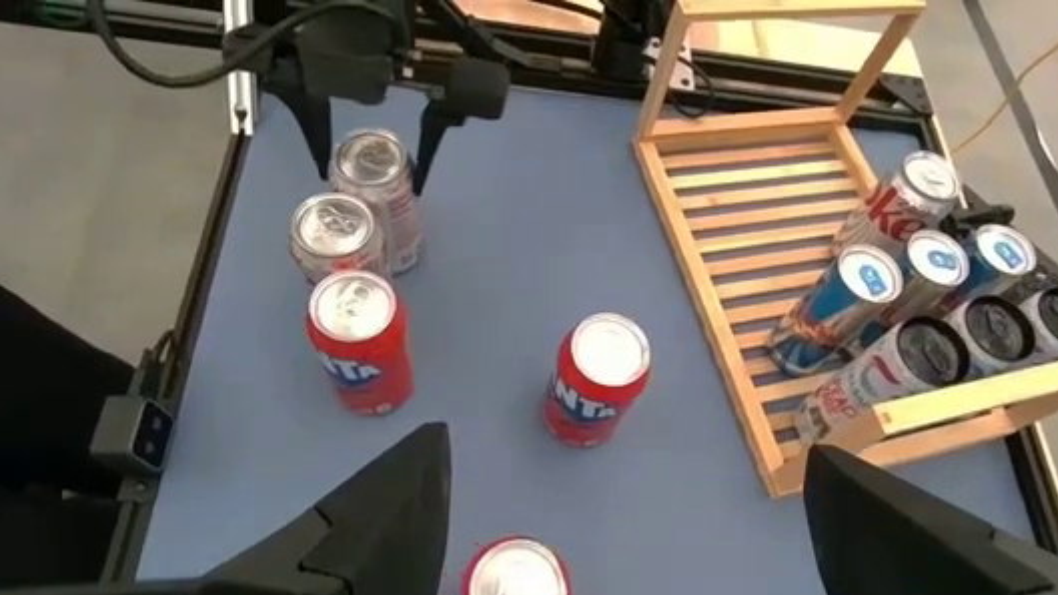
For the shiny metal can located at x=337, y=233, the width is 2 inches.
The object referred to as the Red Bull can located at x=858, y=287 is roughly 5 inches long.
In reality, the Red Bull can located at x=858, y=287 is 2 inches wide.
